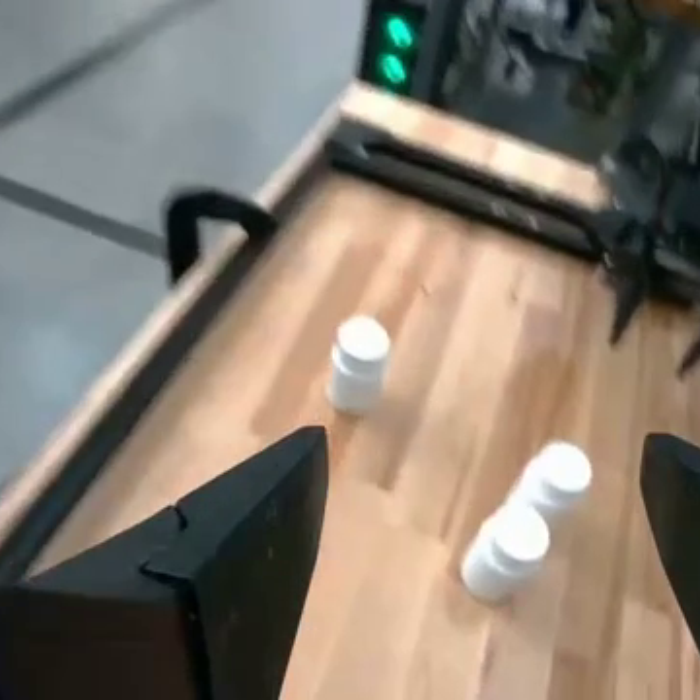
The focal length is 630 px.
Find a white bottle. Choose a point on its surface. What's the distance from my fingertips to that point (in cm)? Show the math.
Where the fingertips would meet: at (496, 466), depth ~ 11.0 cm
White bottle: at (362, 341), depth ~ 44.8 cm
Ahead = object depth - fingertip depth = 44.8 - 11.0 = 33.8 cm
Right of the fingertips ~ -6.4 cm
Down from the fingertips ~ -3.0 cm
Distance = sqrt(ahead**2 + right**2 + down**2) = sqrt(33.8**2 + (-6.4)**2 + (-3.0)**2) = 34.5 cm
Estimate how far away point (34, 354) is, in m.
1.408
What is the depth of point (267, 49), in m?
2.490
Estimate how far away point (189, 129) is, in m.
2.054
